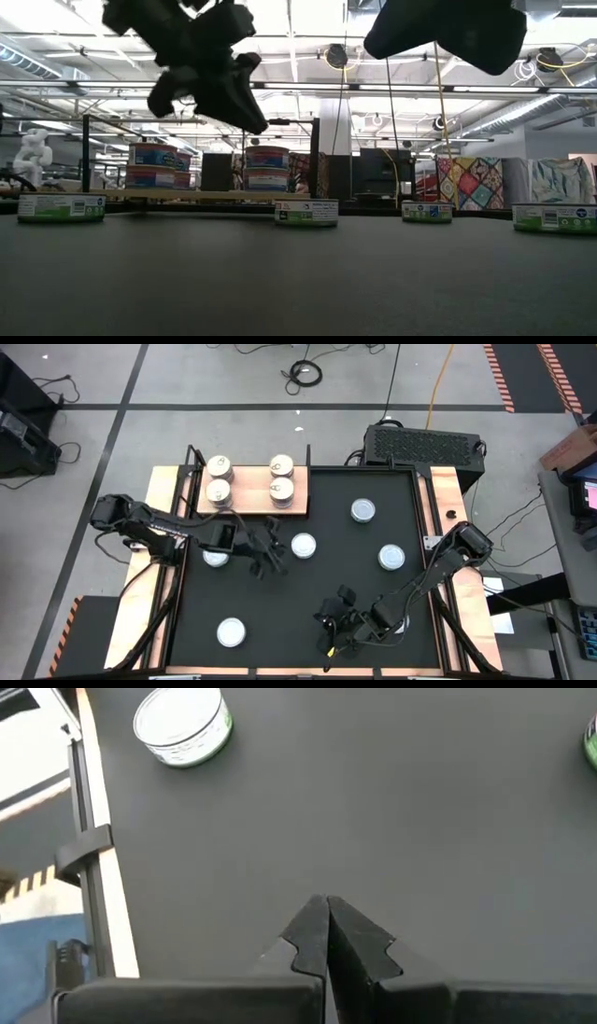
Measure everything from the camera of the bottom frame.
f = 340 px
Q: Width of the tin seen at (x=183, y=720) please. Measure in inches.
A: 3.2 inches
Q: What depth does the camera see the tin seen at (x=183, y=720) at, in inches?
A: 11.5 inches, roughly.
